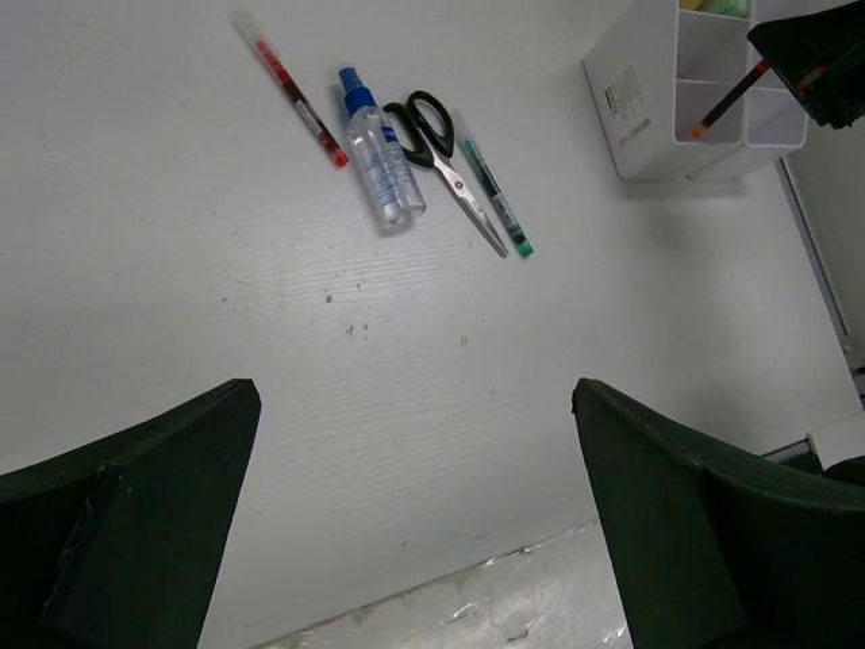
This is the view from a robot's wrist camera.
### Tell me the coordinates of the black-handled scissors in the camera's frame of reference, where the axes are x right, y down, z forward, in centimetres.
(-0.5, -14.8, 43.4)

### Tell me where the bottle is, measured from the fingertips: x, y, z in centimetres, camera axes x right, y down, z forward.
(-3.6, -14.6, 24.5)

